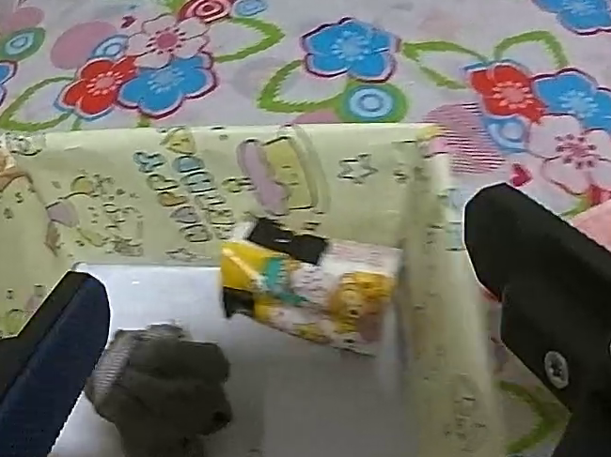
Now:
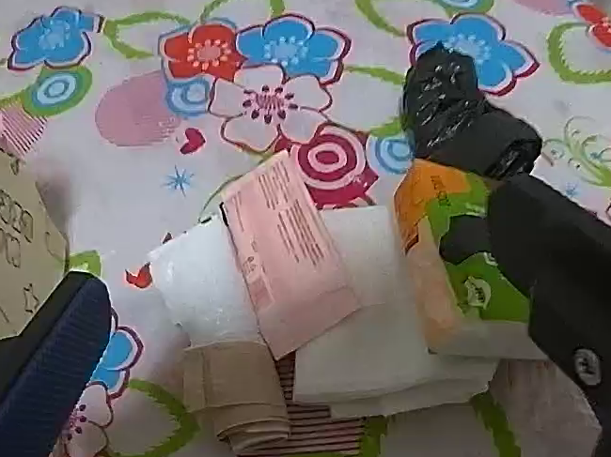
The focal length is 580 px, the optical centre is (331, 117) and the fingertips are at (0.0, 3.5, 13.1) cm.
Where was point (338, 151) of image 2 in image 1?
out of view
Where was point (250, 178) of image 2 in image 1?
[584, 218]
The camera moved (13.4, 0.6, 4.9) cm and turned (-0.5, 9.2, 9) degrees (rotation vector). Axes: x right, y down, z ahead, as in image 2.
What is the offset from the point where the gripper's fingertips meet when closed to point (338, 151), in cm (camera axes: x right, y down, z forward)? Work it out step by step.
In image 1: out of view, so can't triangulate
Depth by eye: about 29.0 cm
Right of the camera = (x - centre x) * depth / focal length = (338 - 331) * 29.0 / 580 = 0.3 cm
Down from the camera = (y - centre y) * depth / focal length = (151 - 117) * 29.0 / 580 = 1.7 cm
From the fingertips = (right, down, depth) - fingertips = (0.3, 1.7, 29.0) - (0.0, 3.5, 13.1) = (0.3, -1.8, 15.9) cm
Between the fingers? no
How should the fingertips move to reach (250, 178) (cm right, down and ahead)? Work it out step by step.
In image 1: (584, 218)
Lens distortion: too large to triangulate
Depth by eye: about 26.0 cm
Right of the camera = (x - centre x) * depth / focal length = (250 - 331) * 26.0 / 580 = -3.6 cm
Down from the camera = (y - centre y) * depth / focal length = (178 - 117) * 26.0 / 580 = 2.7 cm
From the fingertips = (right, down, depth) - fingertips = (-3.6, 2.7, 26.0) - (0.0, 3.5, 13.1) = (-3.6, -0.8, 12.9) cm
Between the fingers? no
